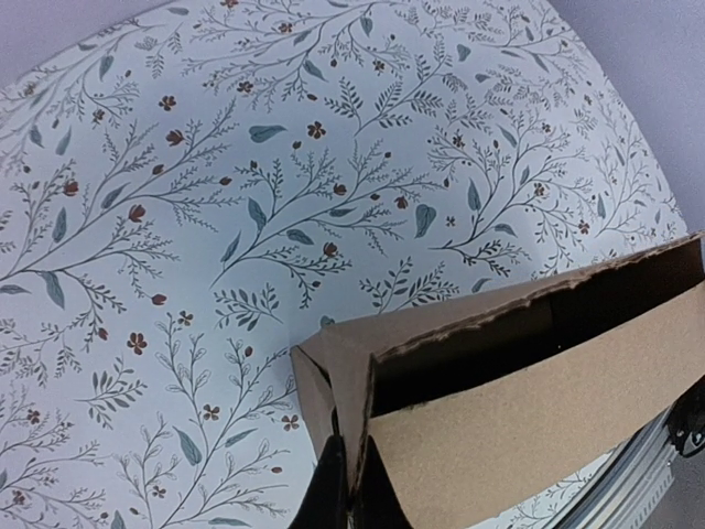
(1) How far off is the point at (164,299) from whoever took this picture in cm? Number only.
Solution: 26.9
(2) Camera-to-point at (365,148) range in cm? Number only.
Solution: 33.0
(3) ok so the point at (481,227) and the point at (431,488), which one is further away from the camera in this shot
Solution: point at (481,227)
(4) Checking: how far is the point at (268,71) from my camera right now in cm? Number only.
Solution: 32.5
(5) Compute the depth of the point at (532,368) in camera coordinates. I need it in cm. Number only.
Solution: 12.0
